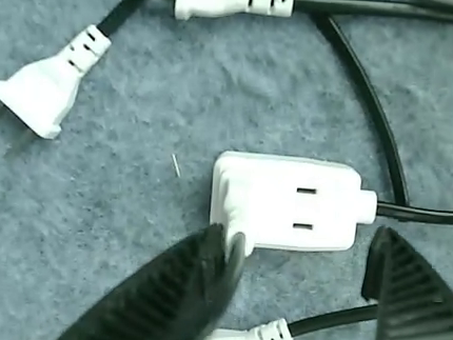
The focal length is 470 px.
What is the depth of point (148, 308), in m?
0.094
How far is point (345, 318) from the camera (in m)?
0.168
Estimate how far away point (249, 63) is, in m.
0.169
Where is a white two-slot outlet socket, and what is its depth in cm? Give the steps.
Position in the image: (289, 203)
Edge pixels: (211, 201), (375, 213)
Size in pixels = √((375 - 211)² + (213 - 201)²) = 164 px
Actual size ≈ 5.7 cm
Depth = focal length · actual size / size in pixels = 470 · 5.7 / 164 = 16.3 cm
